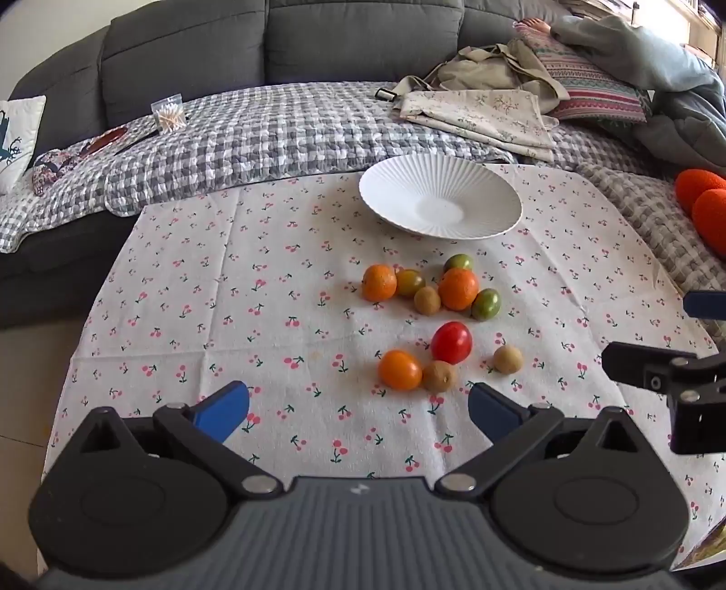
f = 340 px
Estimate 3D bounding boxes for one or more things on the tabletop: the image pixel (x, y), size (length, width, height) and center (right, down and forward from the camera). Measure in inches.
1. brown longan fruit: [439, 376]; [1.0, 0.9, 0.8]; [2.5, 2.7, 10.5] in
2. orange tomato: [398, 369]; [1.4, 1.0, 1.0]; [1.2, 2.5, 10.6] in
3. brown longan fruit: [507, 359]; [1.0, 0.8, 0.7]; [5.0, 2.3, 10.9] in
4. red tomato: [452, 343]; [1.3, 1.2, 1.2]; [3.0, 1.8, 11.1] in
5. green tomato: [486, 305]; [1.2, 0.9, 0.9]; [4.7, 0.5, 12.4] in
6. orange tomato: [458, 288]; [1.4, 1.3, 1.3]; [3.6, -0.1, 12.7] in
7. brown longan fruit: [427, 301]; [1.0, 0.7, 0.8]; [2.5, 0.3, 12.6] in
8. orange tomato: [379, 282]; [1.2, 1.0, 1.2]; [0.6, -0.3, 13.0] in
9. green tomato: [409, 281]; [1.0, 0.8, 0.8]; [1.9, -0.4, 13.3] in

